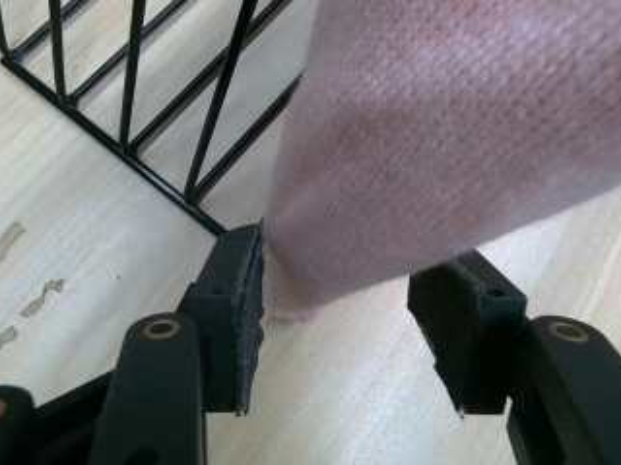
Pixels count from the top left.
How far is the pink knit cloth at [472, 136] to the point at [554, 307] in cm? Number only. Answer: 16.4
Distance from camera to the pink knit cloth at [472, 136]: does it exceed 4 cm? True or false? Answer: true
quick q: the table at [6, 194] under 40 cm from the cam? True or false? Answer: true
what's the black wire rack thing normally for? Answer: holding or organizing items
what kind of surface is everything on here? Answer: It's a light wood-grain surface with a few worn or stained patches on the left.
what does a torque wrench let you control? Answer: how tightly a fastener is turned
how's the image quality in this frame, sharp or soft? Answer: It's a bit soft and grainy, but the main shapes are still clear.
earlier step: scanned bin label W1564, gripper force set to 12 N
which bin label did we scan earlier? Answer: The bin label scanned earlier was W1564.
